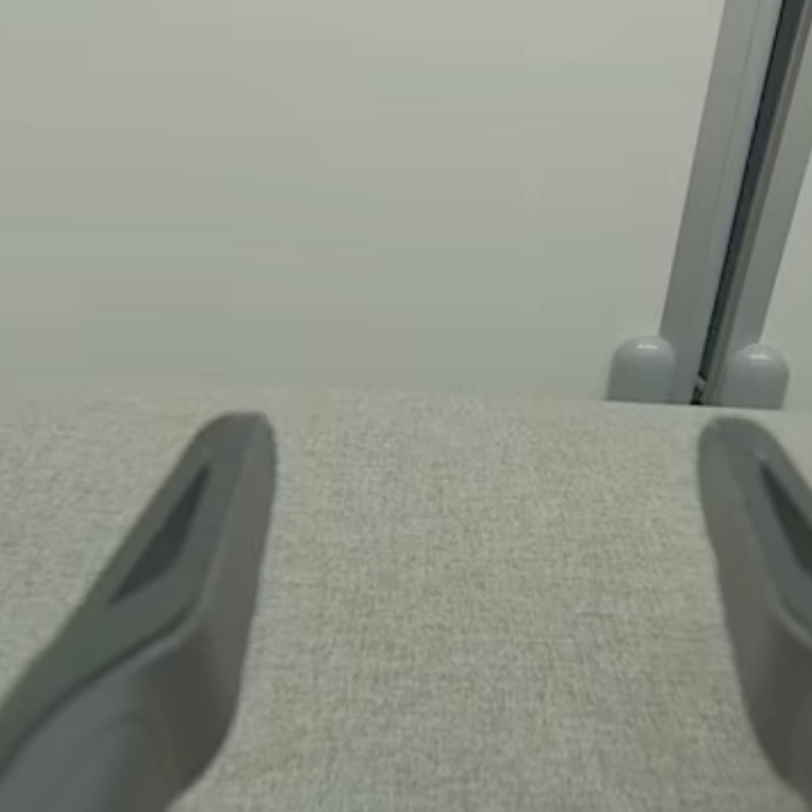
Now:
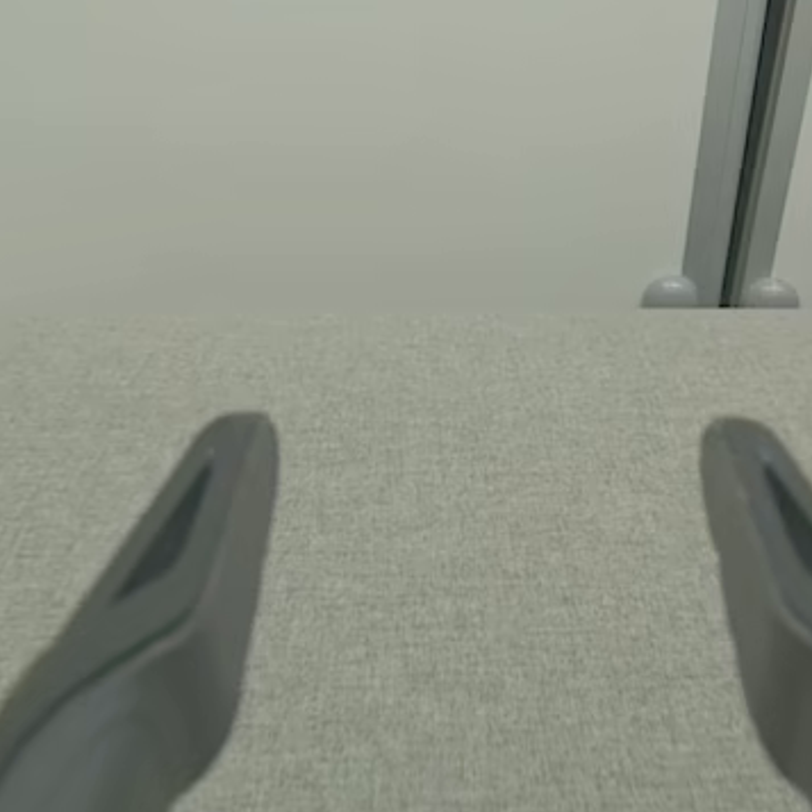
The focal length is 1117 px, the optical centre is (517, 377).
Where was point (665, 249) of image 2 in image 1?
[641, 309]
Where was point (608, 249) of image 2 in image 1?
[577, 304]
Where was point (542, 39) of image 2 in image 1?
[514, 64]
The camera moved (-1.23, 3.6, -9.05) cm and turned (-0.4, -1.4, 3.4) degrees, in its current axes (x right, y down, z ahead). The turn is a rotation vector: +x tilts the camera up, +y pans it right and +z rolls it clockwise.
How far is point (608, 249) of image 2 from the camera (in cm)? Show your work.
In image 1: (577, 304)
Lens distortion: small
Corrected for the turn = (577, 304) rotated by (0.4, 1.4, -3.4) degrees = (600, 292)
Shift in y = 292 - 249 = 43 px
Pixels from centre = 292 - 377 = -85 px
Depth = (focal length * move down - pixels from centre * move ahead) / shift = (1117 * 3.6 - (-85) * (-9.05)) / 43 = (4021.2 - 769.25) / 43 = 3251.95 / 43 = 75.6 cm
